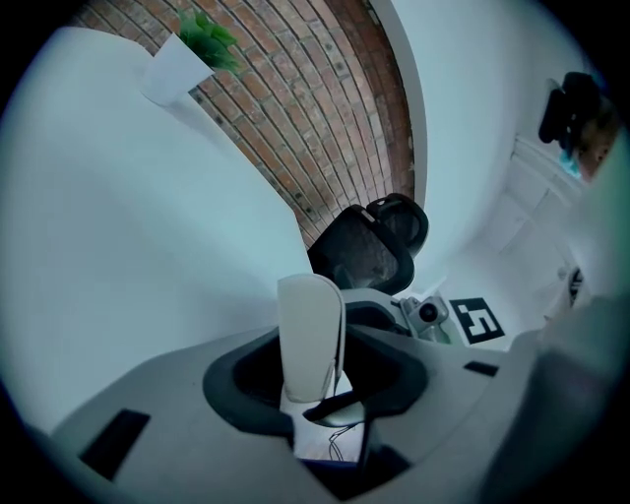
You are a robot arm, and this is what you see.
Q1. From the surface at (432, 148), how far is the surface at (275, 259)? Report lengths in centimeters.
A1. 84.7

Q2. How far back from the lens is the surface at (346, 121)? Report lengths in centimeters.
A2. 48.4

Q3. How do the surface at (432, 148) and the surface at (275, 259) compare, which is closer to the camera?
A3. surface at (275, 259)

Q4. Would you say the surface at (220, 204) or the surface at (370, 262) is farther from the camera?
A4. surface at (370, 262)

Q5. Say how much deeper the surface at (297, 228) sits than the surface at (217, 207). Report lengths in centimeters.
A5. 33.6

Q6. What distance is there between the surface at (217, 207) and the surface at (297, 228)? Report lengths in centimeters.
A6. 34.4

